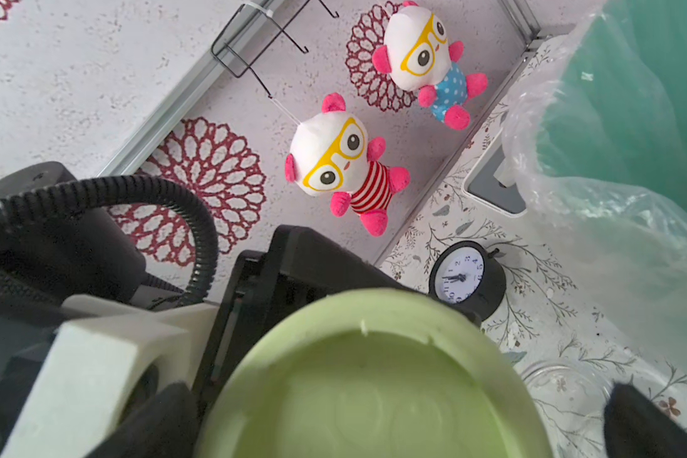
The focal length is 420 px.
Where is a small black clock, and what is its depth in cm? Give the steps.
Position in the image: (466, 274)
Opposite edges: (439, 257), (503, 298)
Apparent span = sqrt((503 - 439)**2 + (298 - 257)**2) = 76 px
Real span ~ 9.3 cm
Distance from the camera = focal length * real span / apparent span = 420 * 9.3 / 76 = 51.4 cm
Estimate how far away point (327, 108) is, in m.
0.608
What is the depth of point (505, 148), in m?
0.228
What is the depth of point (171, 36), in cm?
56.2
